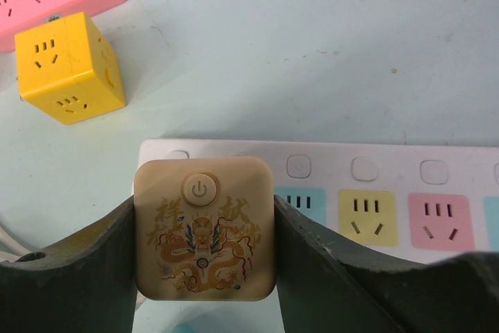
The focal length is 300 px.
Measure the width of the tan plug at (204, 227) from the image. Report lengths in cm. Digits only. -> 5.3
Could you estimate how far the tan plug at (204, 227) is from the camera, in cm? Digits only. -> 11.3
